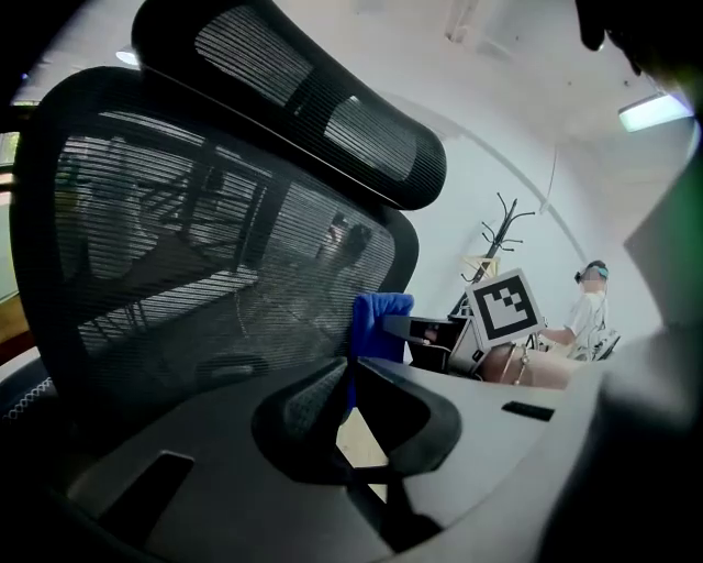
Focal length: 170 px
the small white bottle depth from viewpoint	No small white bottle in view
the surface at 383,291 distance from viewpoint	12 inches
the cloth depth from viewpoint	9 inches
